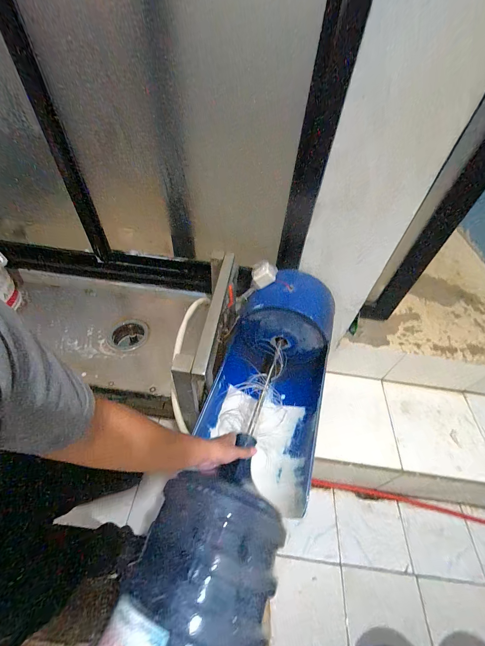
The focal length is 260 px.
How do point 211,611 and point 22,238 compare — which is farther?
point 22,238

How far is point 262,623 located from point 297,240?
0.895 metres

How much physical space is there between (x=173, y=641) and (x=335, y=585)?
92.0 cm

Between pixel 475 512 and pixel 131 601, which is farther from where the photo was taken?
pixel 475 512

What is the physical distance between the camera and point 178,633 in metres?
0.364

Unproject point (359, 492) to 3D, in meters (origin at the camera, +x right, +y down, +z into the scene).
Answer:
(0.537, 0.781, 1.215)

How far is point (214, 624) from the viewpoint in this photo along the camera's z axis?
0.380m

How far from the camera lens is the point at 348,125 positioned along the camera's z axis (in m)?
0.602

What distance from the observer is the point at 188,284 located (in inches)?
41.14

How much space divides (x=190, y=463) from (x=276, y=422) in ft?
1.121

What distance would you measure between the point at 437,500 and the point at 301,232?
1343 millimetres

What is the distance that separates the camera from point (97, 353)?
0.773 m

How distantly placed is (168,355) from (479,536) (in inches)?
59.88

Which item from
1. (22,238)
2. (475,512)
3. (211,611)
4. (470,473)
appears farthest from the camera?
(475,512)

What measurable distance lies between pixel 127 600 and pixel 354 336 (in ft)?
3.433

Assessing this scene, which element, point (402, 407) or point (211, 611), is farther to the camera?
point (402, 407)

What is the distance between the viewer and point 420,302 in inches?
52.17

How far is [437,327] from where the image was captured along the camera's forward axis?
4.033 feet

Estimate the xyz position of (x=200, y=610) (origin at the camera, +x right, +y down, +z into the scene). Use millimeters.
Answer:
(-61, 415, 381)

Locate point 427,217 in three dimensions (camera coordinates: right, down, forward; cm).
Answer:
(60.7, -34.6, 86.7)

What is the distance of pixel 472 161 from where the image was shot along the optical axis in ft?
2.399

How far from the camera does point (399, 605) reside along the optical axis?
101.6 cm

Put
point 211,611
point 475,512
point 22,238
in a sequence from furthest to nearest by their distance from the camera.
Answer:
point 475,512 > point 22,238 > point 211,611
